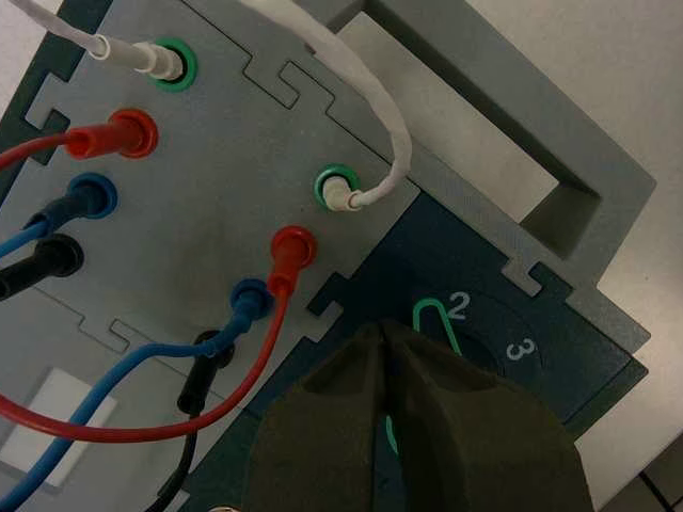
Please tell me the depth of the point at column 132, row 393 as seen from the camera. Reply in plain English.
16.3 cm, roughly.
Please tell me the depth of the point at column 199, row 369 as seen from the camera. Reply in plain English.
13.9 cm, roughly.
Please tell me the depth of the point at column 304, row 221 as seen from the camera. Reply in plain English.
14.4 cm, roughly.
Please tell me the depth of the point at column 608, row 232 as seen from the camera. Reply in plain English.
14.6 cm, roughly.
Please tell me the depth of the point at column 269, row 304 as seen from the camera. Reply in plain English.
15.0 cm, roughly.
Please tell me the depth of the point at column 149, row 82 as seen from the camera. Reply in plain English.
13.0 cm, roughly.
